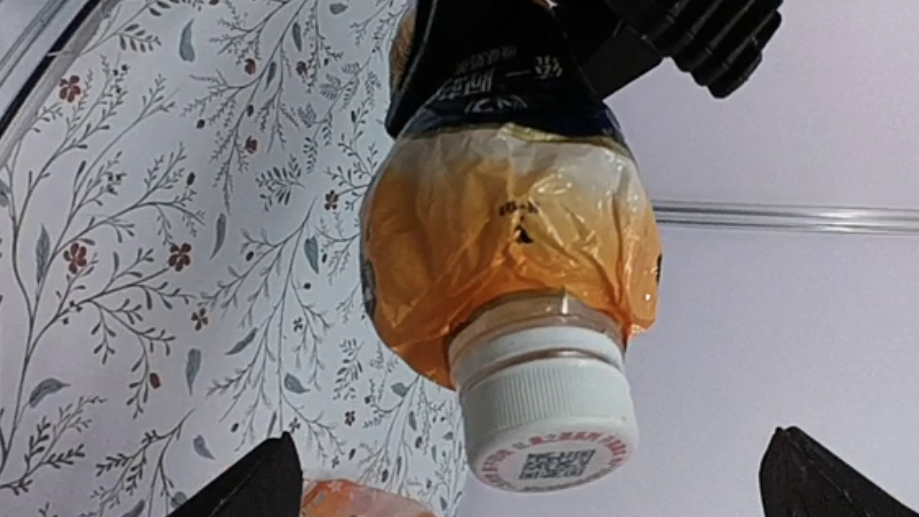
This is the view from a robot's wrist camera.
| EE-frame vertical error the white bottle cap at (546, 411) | Up: 2.4 cm. |
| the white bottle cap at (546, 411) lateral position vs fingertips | Right: 0.2 cm. |
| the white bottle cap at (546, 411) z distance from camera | 7.8 cm. |
